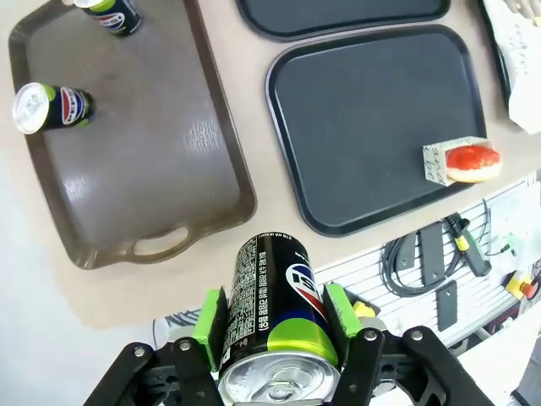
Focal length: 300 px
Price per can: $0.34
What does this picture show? A gripper with green pads holds a dark soda can above a table with trays, two more cans and a red-topped food item in a small box.
Estimate depth: the can @ (279, 314). Roughly is fine. about 0.11 meters
How far from the camera would you say pixel (89, 148) is? Roughly is fine. about 0.35 meters
How far from the camera would you say pixel (15, 271) is? Roughly is fine. about 0.39 meters
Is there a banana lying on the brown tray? No, there is no banana on the brown tray.
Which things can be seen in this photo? In view are soda cans, a brown tray, dark trays, a doughnut-like item with red topping in a small patterned box, a black cable and a gripper with green pads.
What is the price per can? $0.34 per can
